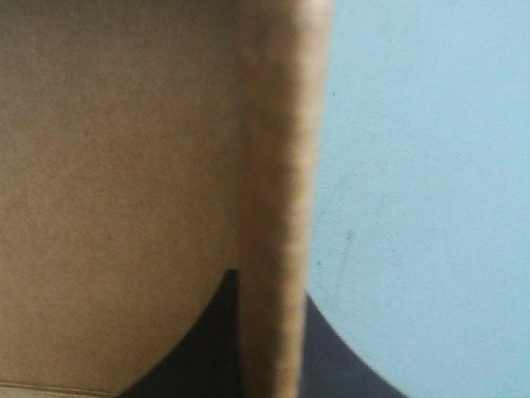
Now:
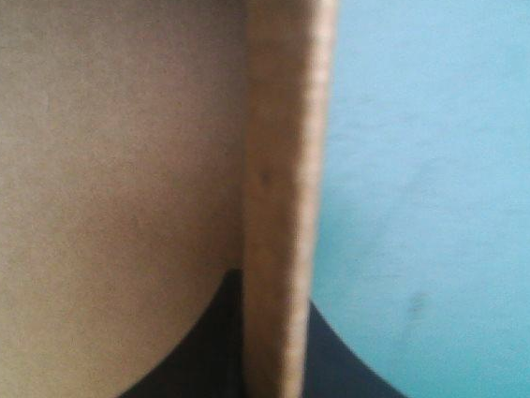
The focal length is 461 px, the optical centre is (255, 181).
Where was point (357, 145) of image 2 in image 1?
[318, 166]
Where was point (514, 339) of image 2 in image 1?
[395, 253]
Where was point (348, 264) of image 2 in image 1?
[316, 216]
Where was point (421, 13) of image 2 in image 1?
[340, 118]
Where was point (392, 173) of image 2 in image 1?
[333, 177]
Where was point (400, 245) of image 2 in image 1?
[339, 208]
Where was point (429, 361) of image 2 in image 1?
[356, 262]
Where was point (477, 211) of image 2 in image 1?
[371, 194]
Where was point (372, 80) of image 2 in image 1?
[322, 141]
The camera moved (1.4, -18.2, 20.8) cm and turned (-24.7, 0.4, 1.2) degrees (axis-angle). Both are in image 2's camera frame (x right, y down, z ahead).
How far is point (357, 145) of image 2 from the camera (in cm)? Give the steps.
In image 1: (318, 166)
Lens distortion: small
With the camera's turn undone = (318, 166) rotated by (24.7, -0.4, -1.2) degrees = (319, -51)
Shift in y = -51 - 145 = -196 px
Pixels from centre = -51 - 181 = -232 px
Depth = (focal length × move down - pixels from centre × move ahead) / shift = (461 × (-18.2) - (-232) × 20.8) / (-196) = (-8390.2 - (-4825.6)) / (-196) = -3564.6 / (-196) = 18.2 cm
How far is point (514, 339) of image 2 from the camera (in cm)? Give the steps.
In image 1: (395, 253)
Lens distortion: small
With the camera's turn undone = (395, 253) rotated by (24.7, -0.4, -1.2) degrees = (395, 47)
Shift in y = 47 - 339 = -292 px
Pixels from centre = 47 - 181 = -134 px
Depth = (focal length × move down - pixels from centre × move ahead) / shift = (461 × (-18.2) - (-134) × 20.8) / (-292) = (-8390.2 - (-2787.2)) / (-292) = -5603 / (-292) = 19.2 cm
